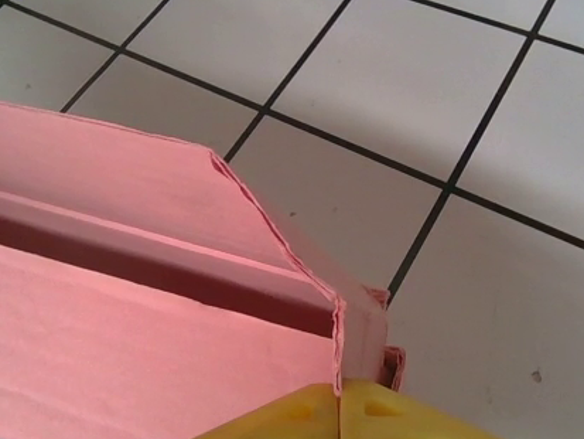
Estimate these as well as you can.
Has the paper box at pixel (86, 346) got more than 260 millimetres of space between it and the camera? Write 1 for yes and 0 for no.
0

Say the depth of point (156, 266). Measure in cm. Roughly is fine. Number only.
14

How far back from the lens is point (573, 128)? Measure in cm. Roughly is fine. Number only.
25

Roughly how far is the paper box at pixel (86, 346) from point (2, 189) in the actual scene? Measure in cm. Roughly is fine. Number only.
5

